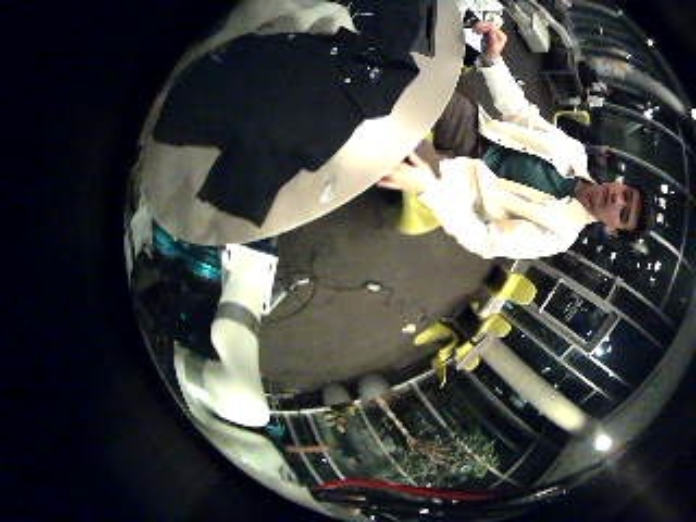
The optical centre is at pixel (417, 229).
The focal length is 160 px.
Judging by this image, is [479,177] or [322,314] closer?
[479,177]

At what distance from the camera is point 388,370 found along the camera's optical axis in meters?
2.305

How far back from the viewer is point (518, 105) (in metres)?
0.439

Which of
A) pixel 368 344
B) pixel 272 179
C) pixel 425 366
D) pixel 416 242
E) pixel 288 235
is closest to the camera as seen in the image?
pixel 272 179

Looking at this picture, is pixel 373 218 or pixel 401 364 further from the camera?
pixel 401 364

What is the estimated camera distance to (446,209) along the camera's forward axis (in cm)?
48.1

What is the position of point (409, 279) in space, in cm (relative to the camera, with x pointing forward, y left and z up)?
(159.5, 7.5, -49.8)

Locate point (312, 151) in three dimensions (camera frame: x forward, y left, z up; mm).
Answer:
(207, 161, 120)

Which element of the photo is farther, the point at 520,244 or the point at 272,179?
the point at 520,244

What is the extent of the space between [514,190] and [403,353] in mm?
2830

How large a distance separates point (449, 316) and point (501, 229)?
245.3 cm

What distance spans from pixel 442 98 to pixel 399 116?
0.387 ft

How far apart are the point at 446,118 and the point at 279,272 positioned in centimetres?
133.3

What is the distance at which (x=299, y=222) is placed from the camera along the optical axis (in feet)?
0.809

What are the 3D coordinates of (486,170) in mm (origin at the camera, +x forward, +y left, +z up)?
(534, -243, 210)

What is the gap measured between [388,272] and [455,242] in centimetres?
79.3

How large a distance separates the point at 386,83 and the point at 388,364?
3.196 m

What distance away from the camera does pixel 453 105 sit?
50.2 cm

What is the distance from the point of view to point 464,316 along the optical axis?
9.156ft

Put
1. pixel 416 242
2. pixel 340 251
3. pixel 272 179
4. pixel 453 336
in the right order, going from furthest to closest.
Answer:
pixel 453 336 → pixel 416 242 → pixel 340 251 → pixel 272 179

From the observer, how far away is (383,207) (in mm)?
1150

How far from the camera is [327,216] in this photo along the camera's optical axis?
963mm

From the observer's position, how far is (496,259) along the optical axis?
8.324 ft
